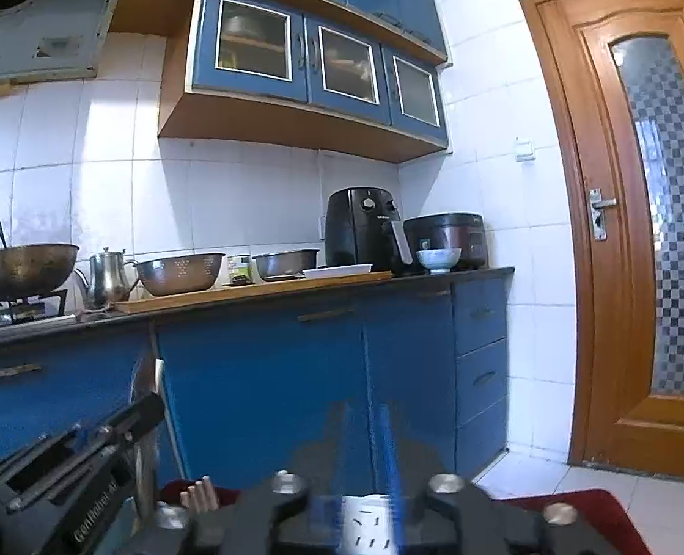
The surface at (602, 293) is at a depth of 1.097 m.
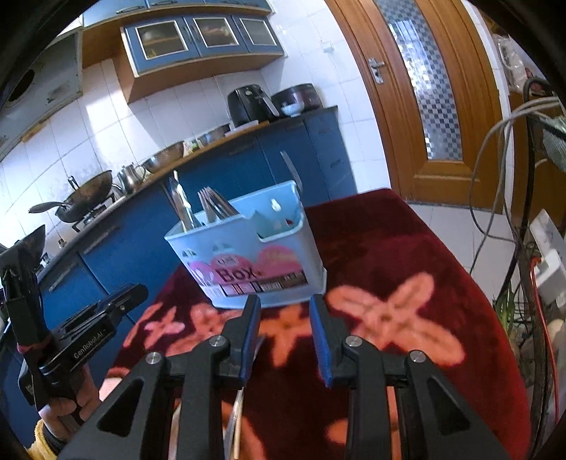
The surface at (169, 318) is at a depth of 0.341 m.
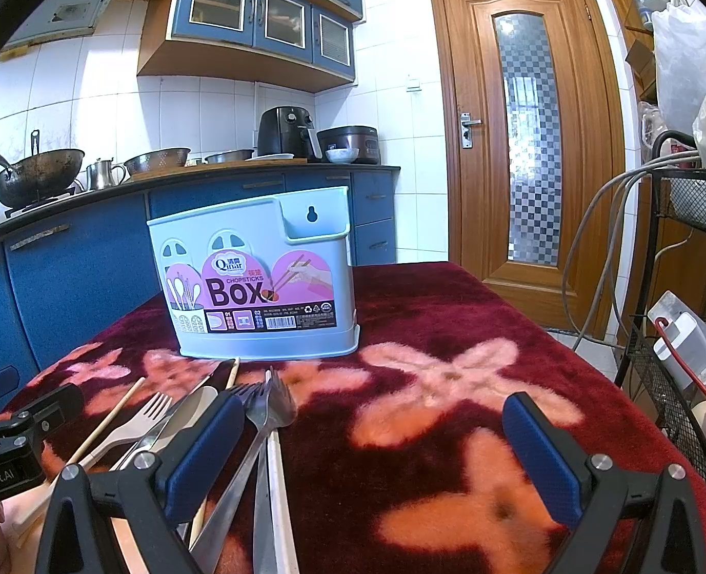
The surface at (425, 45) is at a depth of 1.260 m.
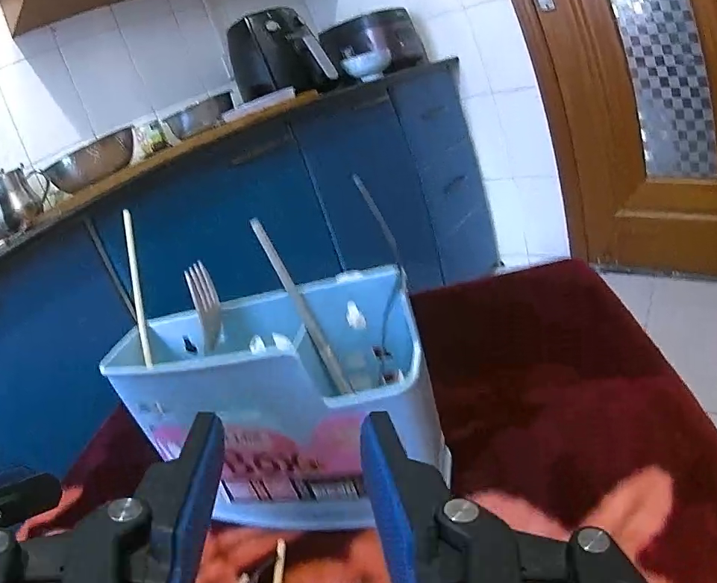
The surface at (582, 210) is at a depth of 1.418 m.
